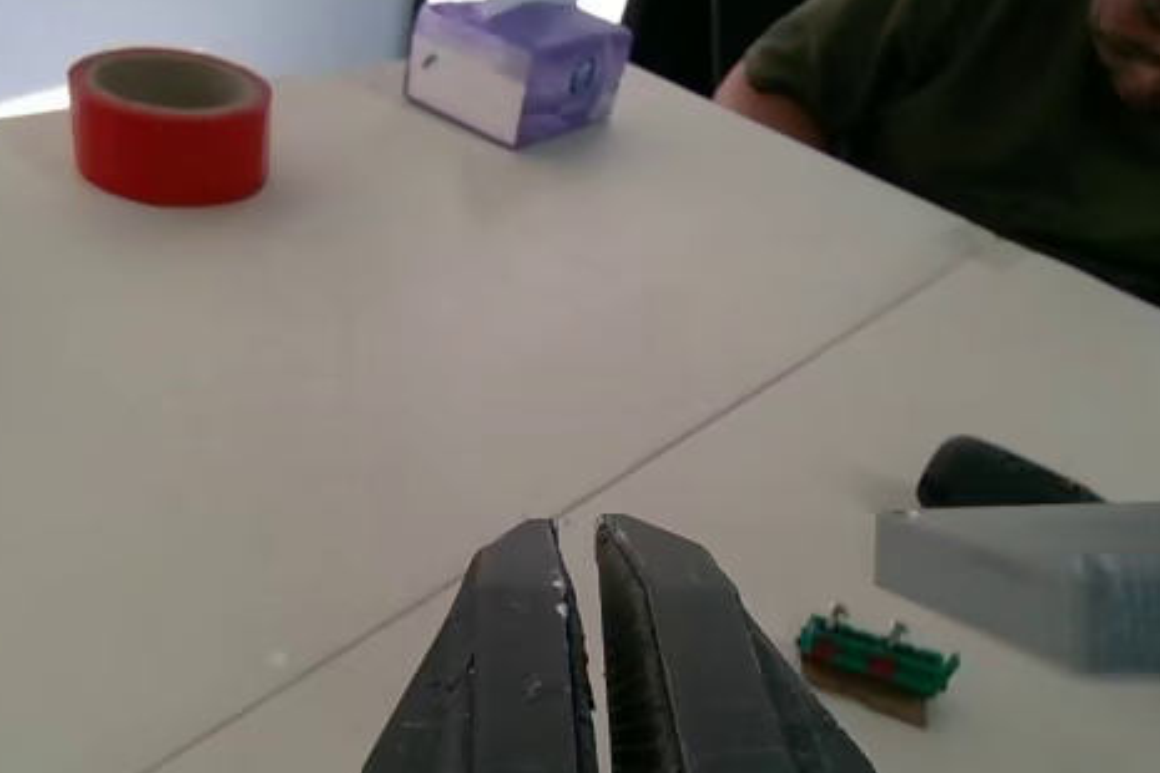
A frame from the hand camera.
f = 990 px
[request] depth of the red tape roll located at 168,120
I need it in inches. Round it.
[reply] It's about 18 in away.
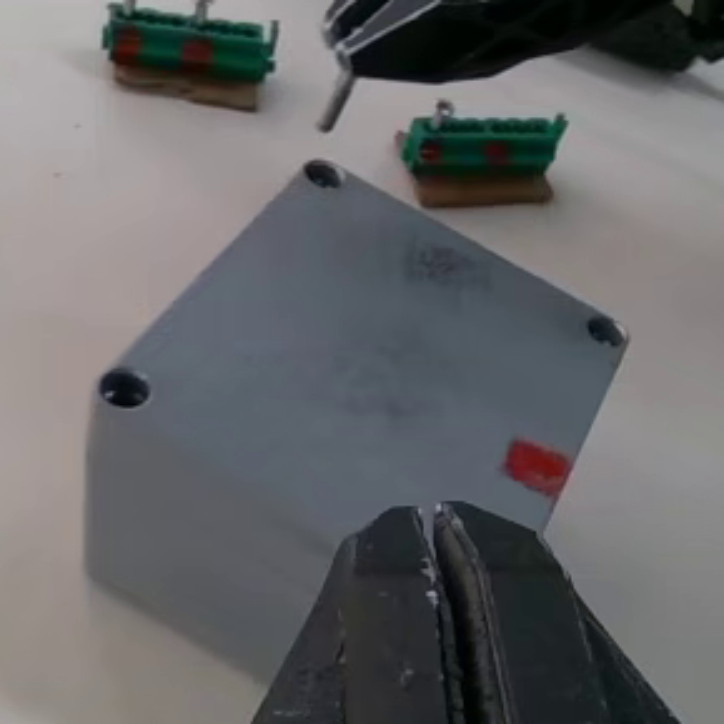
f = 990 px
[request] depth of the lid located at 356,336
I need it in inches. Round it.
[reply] It's about 7 in away.
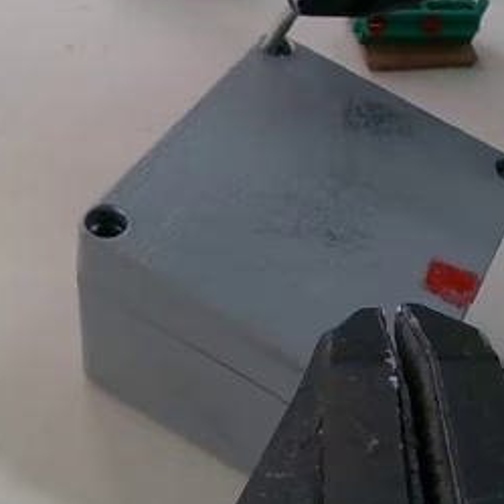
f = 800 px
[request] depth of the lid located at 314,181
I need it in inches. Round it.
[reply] It's about 6 in away.
